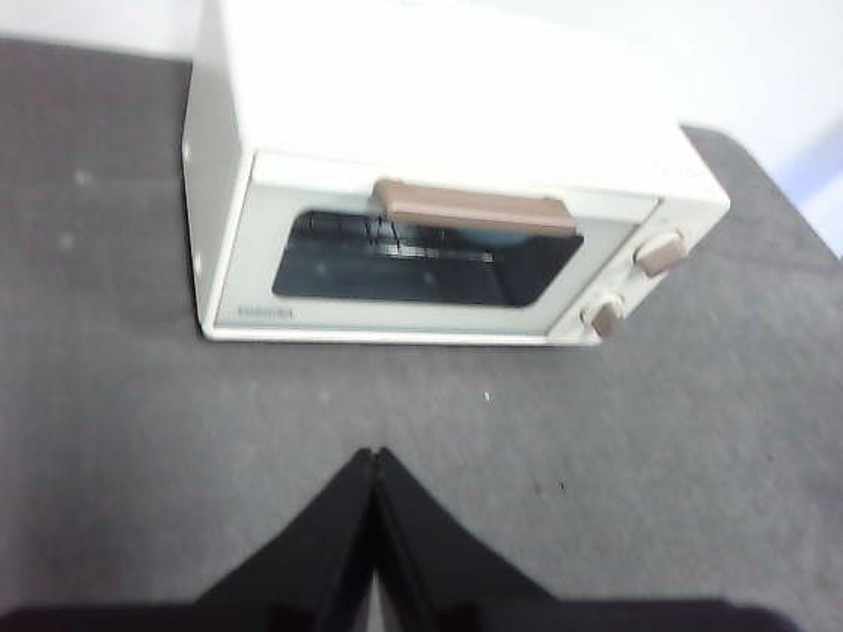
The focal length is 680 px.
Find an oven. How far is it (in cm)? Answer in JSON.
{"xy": [435, 199], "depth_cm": 40.9}
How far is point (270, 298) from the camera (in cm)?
47.9
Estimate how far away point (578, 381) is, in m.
0.630
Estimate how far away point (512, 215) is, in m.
0.426
